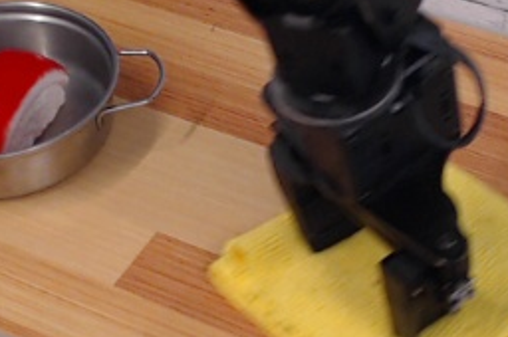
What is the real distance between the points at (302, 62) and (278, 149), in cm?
8.5
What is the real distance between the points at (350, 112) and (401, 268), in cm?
6.2
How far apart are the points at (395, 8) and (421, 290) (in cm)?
10.1
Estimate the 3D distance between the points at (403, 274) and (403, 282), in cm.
0.3
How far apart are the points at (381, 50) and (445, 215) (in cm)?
6.2
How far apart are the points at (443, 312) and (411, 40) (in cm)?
11.0
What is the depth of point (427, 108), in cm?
37.9
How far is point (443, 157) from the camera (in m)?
0.394
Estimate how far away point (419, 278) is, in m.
0.388
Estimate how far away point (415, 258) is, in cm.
38.7
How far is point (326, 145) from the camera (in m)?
0.375
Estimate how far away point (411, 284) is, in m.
0.387
